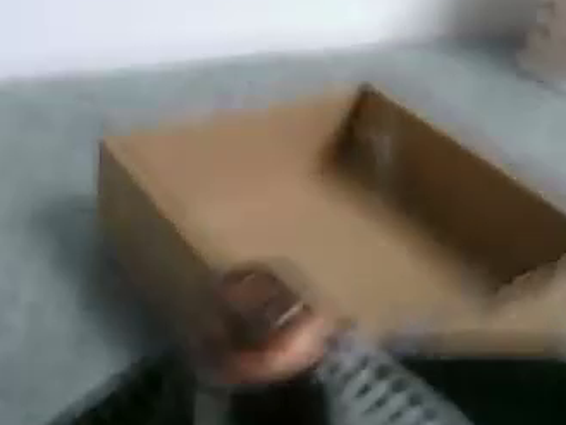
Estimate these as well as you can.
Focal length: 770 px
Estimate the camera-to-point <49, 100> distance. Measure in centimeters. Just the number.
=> 46.4
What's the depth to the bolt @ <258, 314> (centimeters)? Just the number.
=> 11.3
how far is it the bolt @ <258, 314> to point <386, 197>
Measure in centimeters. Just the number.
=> 30.6
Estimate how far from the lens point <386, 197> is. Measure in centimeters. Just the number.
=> 41.3
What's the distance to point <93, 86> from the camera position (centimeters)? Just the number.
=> 48.9
